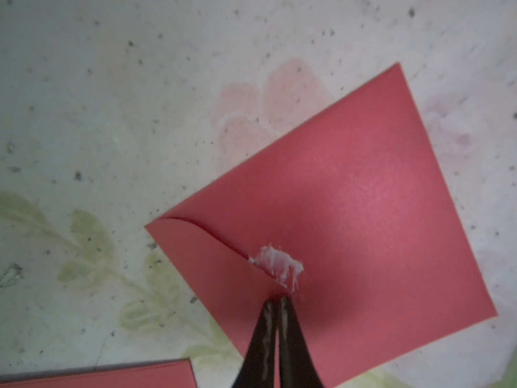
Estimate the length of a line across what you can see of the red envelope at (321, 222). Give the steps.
Real span: about 10.9 cm
Edge pixels: (271, 144), (405, 352)
Span in the image = sqrt((405 - 271)^2 + (352 - 144)^2) = 247 px
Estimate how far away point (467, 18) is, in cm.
7.1
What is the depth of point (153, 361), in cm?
10.5
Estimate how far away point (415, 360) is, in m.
0.104
